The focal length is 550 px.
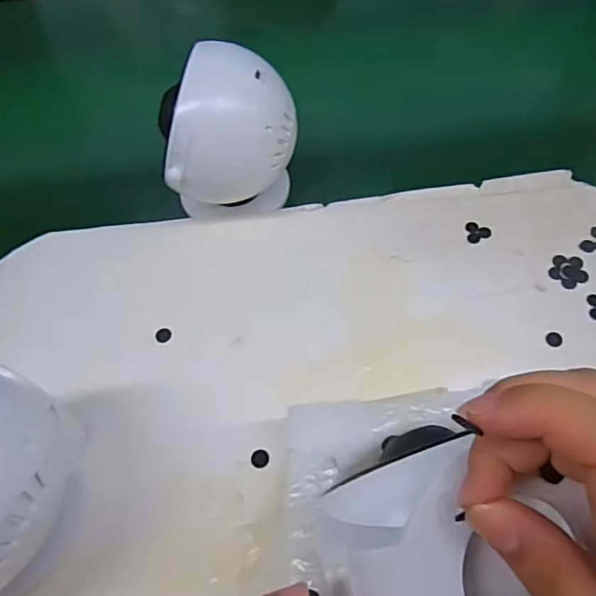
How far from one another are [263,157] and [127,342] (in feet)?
0.508

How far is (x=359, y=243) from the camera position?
39.5 cm

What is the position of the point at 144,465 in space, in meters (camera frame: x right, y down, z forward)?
(-0.088, 0.096, 0.334)

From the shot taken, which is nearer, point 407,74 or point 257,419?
point 257,419

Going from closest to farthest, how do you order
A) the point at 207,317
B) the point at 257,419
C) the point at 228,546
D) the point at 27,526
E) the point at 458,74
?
the point at 27,526 → the point at 228,546 → the point at 257,419 → the point at 207,317 → the point at 458,74

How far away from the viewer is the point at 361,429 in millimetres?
287

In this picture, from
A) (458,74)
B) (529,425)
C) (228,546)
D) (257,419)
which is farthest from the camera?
(458,74)

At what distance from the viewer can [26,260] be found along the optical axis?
1.350 feet

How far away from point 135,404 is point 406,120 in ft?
3.194

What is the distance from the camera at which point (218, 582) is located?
29.5cm

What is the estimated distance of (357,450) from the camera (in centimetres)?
28.3

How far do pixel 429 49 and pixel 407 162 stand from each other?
0.779 feet

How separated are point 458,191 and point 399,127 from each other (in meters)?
0.802

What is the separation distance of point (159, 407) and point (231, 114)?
189 millimetres

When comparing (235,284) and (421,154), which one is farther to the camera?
(421,154)

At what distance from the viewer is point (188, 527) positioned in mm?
313

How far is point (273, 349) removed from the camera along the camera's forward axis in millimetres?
364

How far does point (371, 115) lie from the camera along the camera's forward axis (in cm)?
113.9

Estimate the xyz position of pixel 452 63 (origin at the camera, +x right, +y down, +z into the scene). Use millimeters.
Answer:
(328, -496, 1098)

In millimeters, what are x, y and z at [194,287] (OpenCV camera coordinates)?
(-70, -9, 386)

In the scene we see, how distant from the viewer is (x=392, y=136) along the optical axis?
116.1 cm

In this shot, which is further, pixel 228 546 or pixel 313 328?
pixel 313 328

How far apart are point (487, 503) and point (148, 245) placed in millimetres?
302
